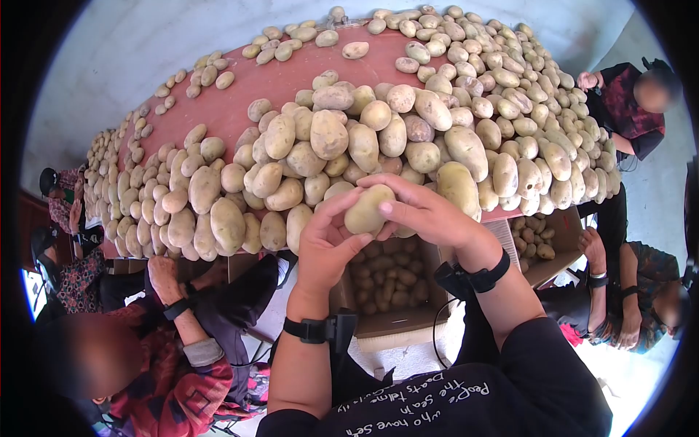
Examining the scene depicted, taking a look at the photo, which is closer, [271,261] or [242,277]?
[242,277]

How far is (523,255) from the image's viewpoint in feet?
2.394

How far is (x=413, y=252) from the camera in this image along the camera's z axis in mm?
759

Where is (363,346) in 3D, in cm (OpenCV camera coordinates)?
(0.8, 37.2, 55.0)

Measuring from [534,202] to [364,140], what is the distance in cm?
38.5

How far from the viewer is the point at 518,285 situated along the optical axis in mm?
238

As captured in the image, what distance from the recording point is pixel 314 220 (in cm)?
26.7

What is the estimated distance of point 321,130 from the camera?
307mm

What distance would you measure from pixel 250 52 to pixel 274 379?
2.822 ft

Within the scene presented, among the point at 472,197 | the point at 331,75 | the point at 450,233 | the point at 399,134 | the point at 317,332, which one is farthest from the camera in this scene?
the point at 331,75

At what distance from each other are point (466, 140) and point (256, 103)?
1.508ft

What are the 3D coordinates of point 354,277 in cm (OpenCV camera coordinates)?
(-2.4, 22.4, 75.8)

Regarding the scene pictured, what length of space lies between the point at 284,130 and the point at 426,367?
0.904 meters

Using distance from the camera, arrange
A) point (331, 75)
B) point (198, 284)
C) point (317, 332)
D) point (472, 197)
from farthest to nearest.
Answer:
point (198, 284) > point (331, 75) > point (472, 197) > point (317, 332)

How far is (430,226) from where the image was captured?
23.9 cm

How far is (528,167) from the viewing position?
1.104ft

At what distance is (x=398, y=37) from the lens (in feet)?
1.802

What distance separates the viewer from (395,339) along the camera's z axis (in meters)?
0.543

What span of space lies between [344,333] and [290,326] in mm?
79

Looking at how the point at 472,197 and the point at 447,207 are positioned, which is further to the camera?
the point at 472,197

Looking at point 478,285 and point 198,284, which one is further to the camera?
point 198,284

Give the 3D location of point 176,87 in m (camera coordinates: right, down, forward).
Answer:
(-0.773, -0.527, 0.581)

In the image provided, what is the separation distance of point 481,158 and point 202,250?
0.552 metres
